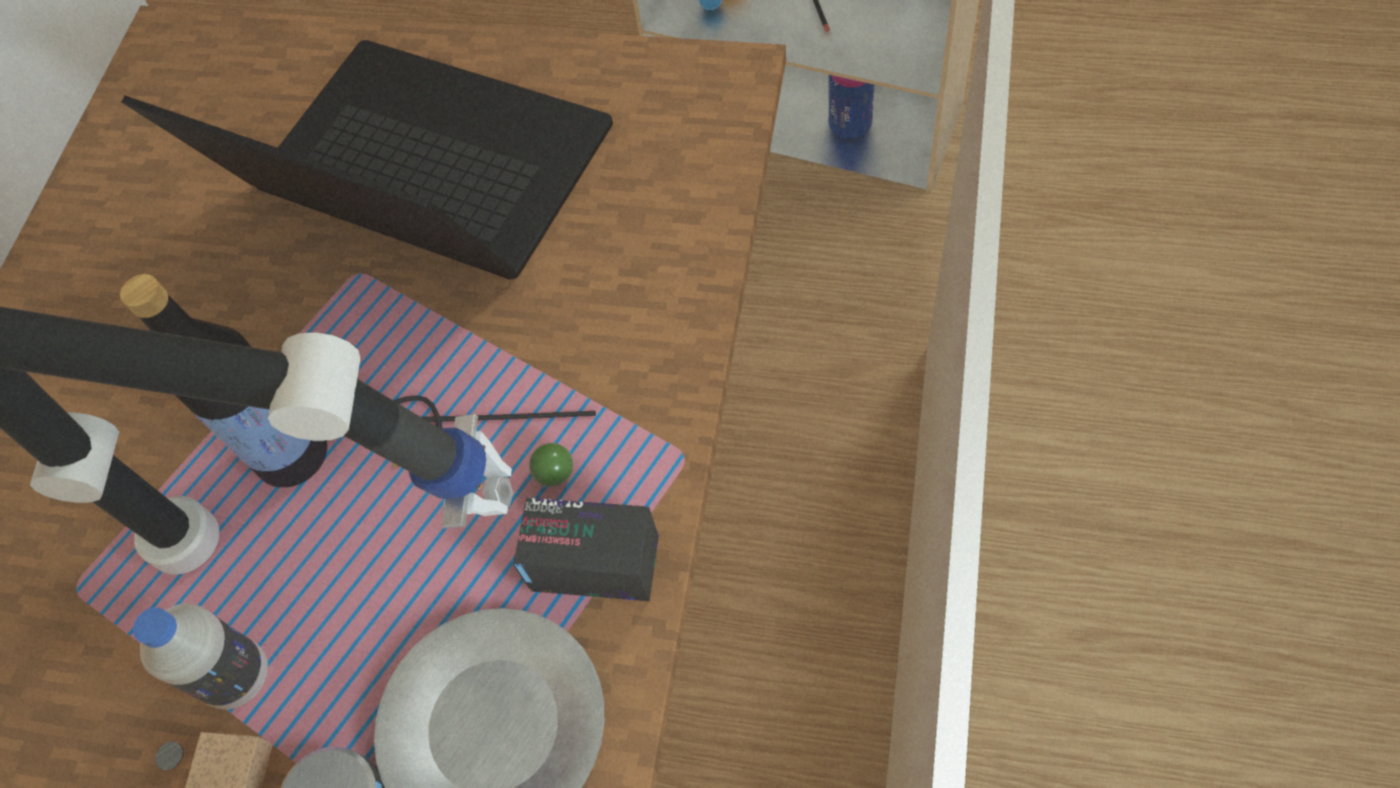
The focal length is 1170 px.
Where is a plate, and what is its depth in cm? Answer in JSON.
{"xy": [491, 707], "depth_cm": 103.7}
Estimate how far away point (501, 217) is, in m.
1.28
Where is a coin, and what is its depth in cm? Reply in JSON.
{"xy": [169, 755], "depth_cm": 104.5}
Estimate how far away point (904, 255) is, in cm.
205.2
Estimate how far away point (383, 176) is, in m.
1.33
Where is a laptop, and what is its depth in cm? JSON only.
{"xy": [423, 149], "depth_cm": 134.1}
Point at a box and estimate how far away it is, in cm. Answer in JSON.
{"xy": [587, 549], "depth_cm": 102.5}
